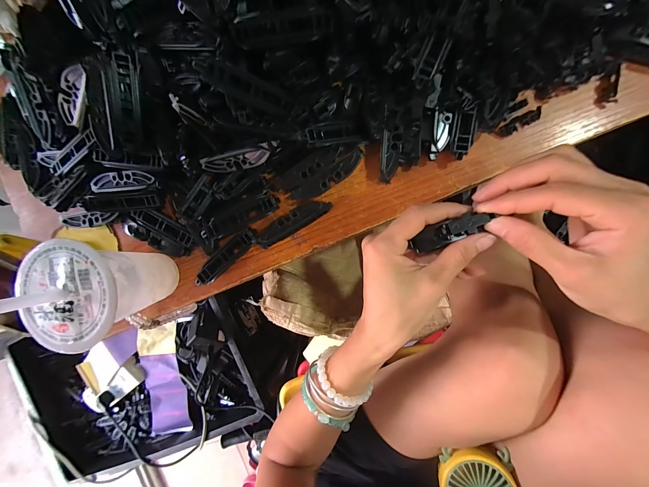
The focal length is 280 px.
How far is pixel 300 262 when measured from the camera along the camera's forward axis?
21.43 inches

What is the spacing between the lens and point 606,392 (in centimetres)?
18.6

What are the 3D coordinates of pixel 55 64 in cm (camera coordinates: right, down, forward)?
(-24.5, -16.3, 25.1)

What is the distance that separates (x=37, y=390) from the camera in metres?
0.70

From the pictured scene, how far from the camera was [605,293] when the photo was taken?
15.9 centimetres

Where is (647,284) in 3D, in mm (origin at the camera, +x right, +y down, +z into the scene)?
(176, 22, 150)

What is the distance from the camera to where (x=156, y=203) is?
28.2 centimetres

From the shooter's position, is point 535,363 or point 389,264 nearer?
point 389,264

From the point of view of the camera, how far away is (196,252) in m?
0.30

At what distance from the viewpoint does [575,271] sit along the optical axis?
161 millimetres

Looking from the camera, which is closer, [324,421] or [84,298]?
[84,298]

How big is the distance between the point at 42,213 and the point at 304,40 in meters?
0.35

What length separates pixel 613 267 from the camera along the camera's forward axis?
15.2cm

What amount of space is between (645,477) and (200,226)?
0.38 metres

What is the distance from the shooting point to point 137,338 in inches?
26.80

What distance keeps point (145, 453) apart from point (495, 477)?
80.6 centimetres

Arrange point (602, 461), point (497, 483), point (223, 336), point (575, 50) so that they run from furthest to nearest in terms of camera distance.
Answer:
1. point (223, 336)
2. point (497, 483)
3. point (575, 50)
4. point (602, 461)

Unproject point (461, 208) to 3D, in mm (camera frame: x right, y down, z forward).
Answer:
(98, -25, 197)

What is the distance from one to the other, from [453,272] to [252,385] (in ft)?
1.90

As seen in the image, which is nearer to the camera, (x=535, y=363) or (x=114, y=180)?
(x=535, y=363)

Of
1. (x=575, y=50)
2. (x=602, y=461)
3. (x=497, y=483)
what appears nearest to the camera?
(x=602, y=461)

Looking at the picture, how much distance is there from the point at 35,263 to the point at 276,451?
261mm

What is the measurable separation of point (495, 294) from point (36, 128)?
0.49 metres
